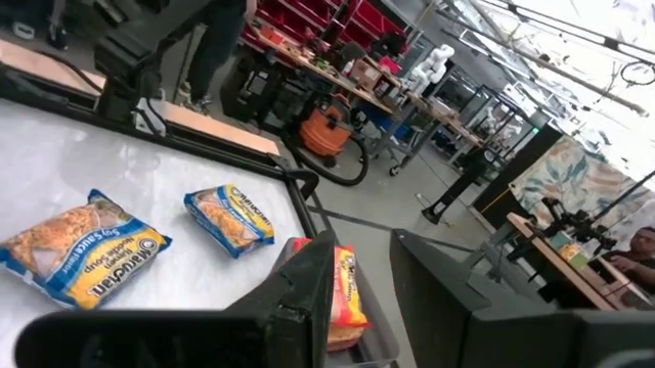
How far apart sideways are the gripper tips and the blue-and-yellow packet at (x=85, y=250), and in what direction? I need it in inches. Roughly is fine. 11 in left
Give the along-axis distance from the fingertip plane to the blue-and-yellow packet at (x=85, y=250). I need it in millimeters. around 208 mm
